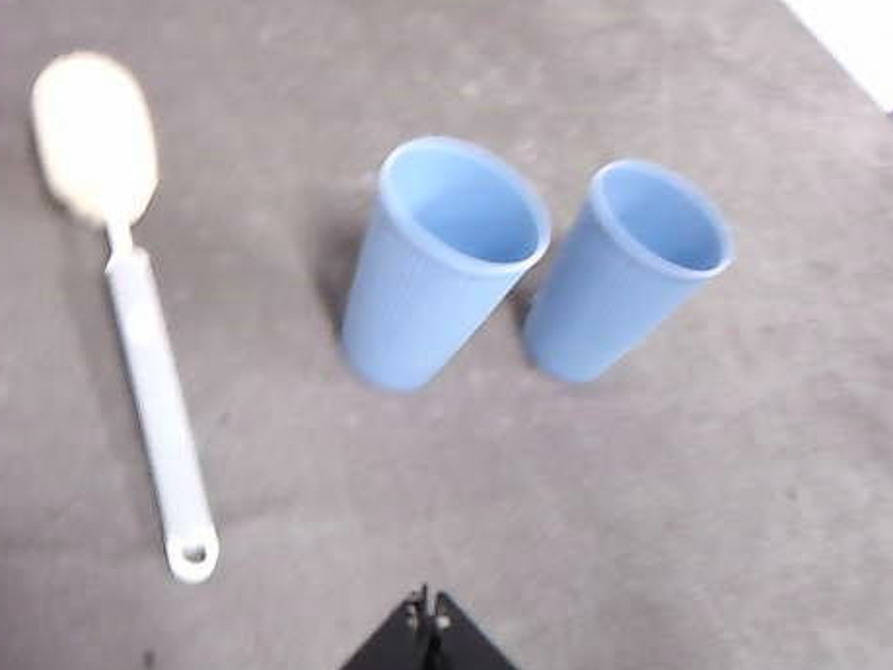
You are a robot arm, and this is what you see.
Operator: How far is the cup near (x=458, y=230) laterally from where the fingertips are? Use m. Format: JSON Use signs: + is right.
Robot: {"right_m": 0.016}
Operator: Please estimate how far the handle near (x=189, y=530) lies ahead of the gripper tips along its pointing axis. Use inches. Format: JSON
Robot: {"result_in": 8.7}
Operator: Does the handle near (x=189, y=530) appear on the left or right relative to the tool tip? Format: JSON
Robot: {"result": "left"}
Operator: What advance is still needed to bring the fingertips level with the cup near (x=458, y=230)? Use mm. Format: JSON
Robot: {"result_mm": 357}
